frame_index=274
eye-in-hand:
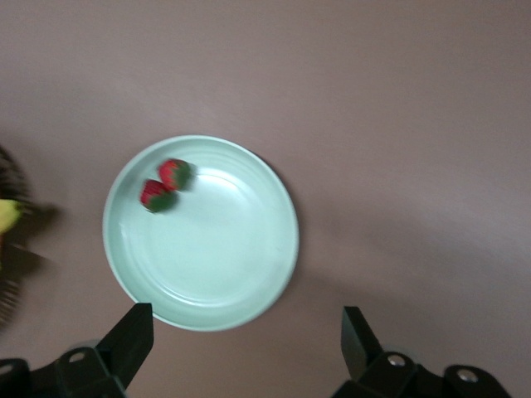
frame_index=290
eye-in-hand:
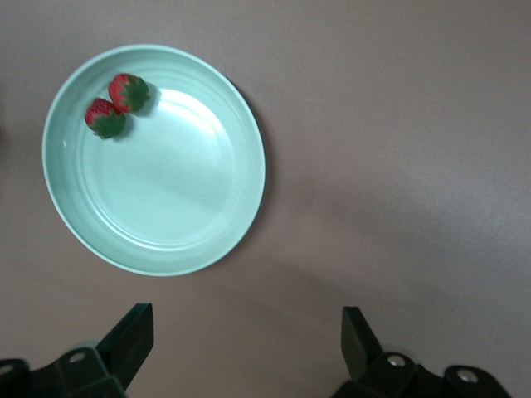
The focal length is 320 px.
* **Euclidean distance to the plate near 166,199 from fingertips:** 0.175 m.
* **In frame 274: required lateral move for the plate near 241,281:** Left.
